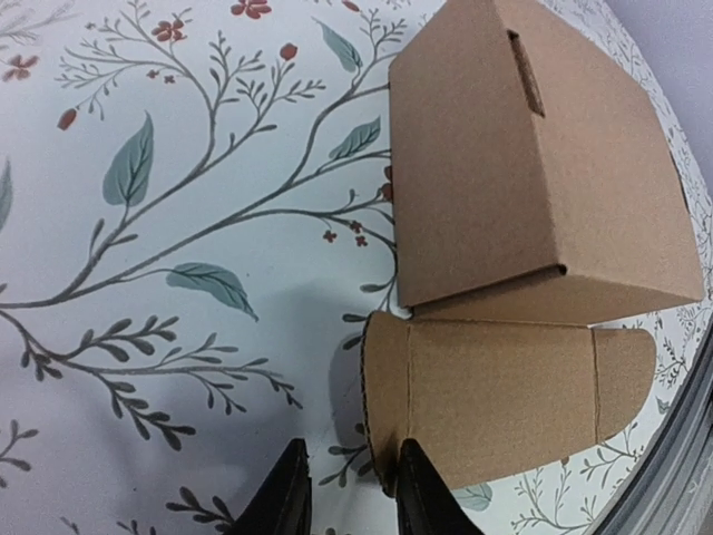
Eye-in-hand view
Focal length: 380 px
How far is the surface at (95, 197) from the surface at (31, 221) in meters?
About 0.021 m

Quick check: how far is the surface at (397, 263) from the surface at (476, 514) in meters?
About 0.096 m

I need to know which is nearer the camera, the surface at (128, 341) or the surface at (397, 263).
The surface at (128, 341)

